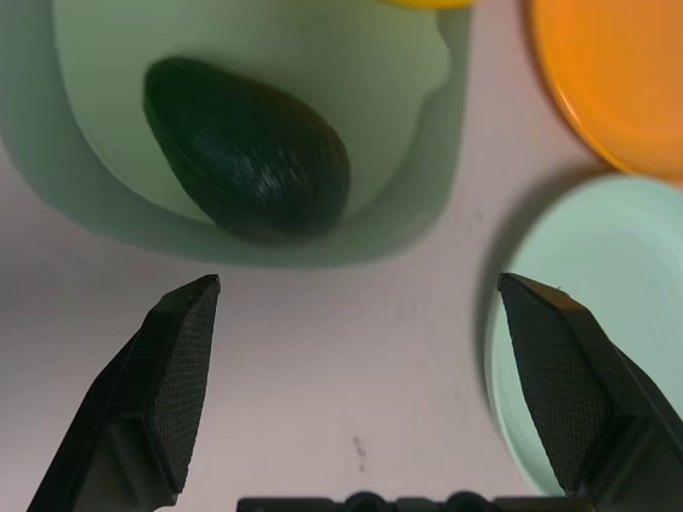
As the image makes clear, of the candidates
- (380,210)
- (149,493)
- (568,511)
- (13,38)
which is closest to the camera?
(568,511)

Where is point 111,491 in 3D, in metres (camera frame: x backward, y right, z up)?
(-0.073, -0.036, -0.037)

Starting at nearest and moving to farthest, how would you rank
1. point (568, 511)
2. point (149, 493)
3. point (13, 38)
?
point (568, 511) → point (149, 493) → point (13, 38)

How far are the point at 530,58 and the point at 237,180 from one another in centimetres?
19.7

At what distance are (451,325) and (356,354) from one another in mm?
57

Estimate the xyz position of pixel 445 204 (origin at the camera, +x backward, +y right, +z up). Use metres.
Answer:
(-0.261, 0.056, 0.028)

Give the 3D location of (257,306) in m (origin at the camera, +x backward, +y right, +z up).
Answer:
(-0.229, -0.040, -0.024)

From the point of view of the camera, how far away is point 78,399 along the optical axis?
205 mm

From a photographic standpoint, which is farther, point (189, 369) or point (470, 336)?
point (470, 336)

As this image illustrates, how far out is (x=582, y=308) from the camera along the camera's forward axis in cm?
10.1

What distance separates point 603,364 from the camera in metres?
0.09

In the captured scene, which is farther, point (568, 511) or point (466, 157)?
point (466, 157)

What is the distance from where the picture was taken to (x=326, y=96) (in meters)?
0.23

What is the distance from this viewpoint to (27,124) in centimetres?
19.4

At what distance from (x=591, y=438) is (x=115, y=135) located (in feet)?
0.67

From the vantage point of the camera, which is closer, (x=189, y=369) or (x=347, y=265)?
(x=189, y=369)

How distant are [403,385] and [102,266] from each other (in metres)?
0.16

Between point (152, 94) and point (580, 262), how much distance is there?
0.814ft

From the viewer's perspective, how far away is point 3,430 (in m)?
0.20

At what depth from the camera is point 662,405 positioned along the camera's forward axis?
0.260 feet

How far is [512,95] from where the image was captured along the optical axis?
0.903ft

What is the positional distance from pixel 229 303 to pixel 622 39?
0.28m

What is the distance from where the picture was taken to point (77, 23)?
198mm
